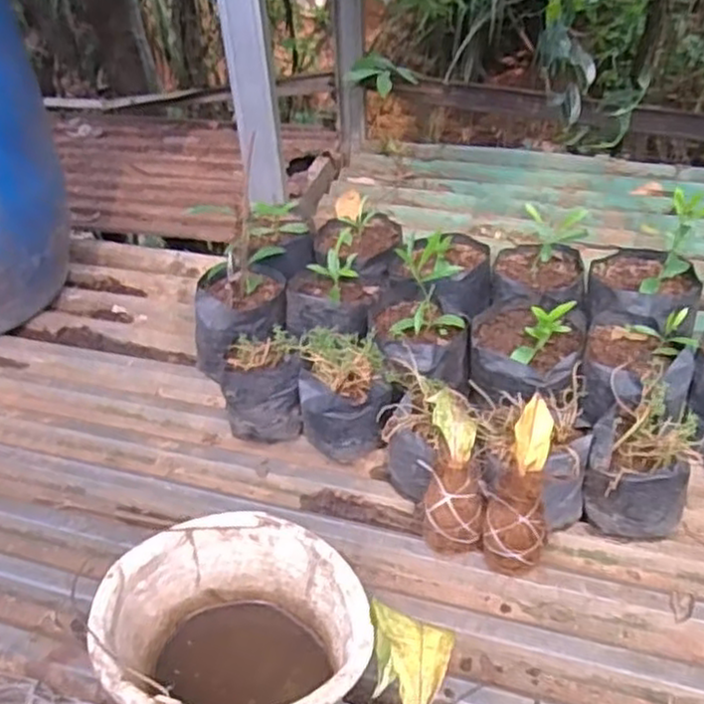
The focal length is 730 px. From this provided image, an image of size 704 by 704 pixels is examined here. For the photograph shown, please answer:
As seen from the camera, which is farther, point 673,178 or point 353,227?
point 673,178

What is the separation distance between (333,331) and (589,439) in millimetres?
374

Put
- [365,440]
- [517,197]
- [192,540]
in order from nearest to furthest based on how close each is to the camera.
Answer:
1. [192,540]
2. [365,440]
3. [517,197]

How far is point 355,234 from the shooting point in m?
1.21

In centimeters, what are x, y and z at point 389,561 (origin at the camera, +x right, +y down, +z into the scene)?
(4.6, 25.8, 90.0)

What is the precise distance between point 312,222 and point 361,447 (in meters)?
0.42

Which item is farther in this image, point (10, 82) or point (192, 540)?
point (10, 82)

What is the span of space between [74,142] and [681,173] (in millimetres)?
1492

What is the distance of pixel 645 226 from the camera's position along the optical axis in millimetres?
1465

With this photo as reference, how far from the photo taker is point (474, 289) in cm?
108.6

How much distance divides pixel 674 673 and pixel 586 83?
784 mm

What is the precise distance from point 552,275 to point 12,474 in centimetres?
84.1

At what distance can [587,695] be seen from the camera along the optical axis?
2.524 ft

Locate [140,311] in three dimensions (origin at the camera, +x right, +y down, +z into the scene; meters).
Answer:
(-0.389, -0.074, 1.347)

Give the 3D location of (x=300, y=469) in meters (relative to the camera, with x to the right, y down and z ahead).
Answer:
(-0.071, 0.163, 1.011)

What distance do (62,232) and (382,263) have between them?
581 millimetres

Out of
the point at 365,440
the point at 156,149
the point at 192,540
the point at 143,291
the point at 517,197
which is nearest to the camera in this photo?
the point at 192,540

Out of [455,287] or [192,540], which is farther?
[455,287]

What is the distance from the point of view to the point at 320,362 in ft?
3.32

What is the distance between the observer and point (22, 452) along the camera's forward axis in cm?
105.6

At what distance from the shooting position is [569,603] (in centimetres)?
84.8

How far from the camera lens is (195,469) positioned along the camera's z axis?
104.9 cm

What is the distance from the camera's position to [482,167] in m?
1.66
